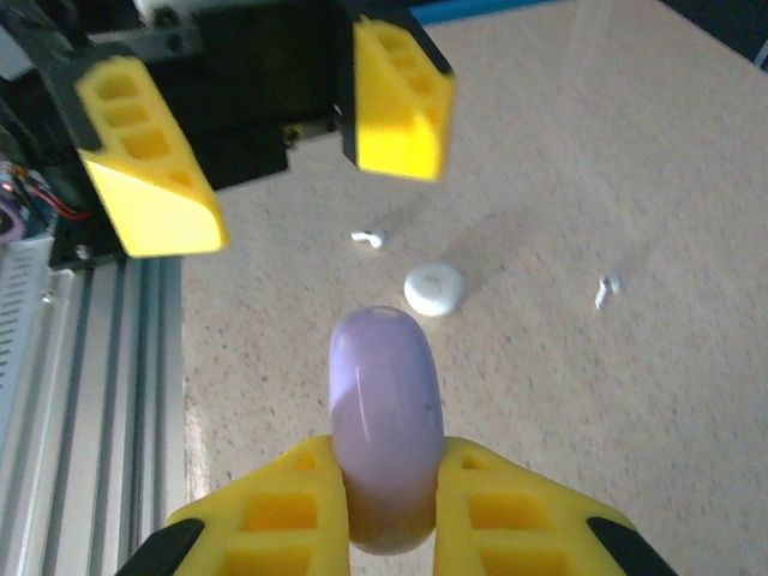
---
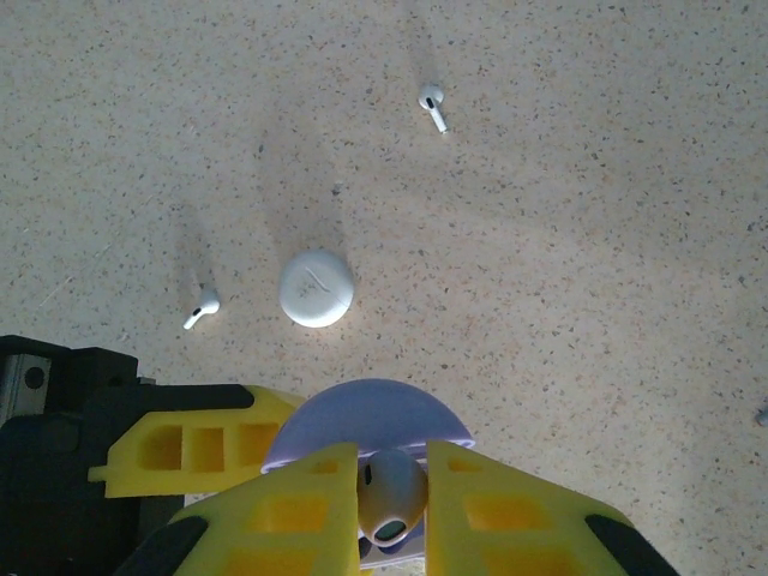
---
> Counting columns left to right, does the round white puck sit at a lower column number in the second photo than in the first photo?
yes
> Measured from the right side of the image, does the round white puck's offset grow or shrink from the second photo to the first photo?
shrink
